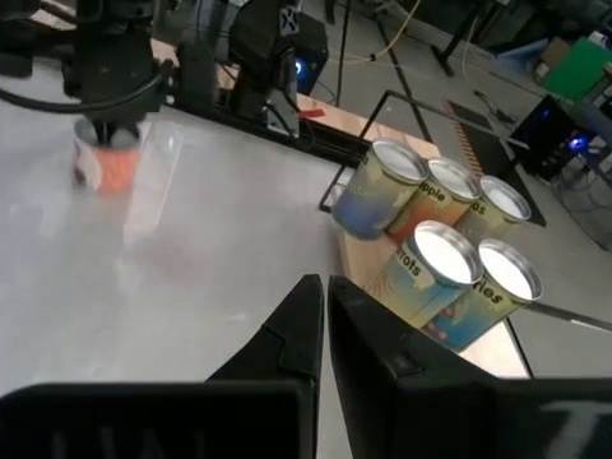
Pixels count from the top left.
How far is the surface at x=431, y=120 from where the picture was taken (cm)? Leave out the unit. 345.0
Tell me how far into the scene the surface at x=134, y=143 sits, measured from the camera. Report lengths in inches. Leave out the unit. 16.2
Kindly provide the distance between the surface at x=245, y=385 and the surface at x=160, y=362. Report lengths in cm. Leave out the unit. 33.6
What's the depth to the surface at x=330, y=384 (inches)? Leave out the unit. 15.3
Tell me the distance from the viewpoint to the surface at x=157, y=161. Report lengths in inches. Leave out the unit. 19.8
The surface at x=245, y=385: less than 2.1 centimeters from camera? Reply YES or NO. NO.
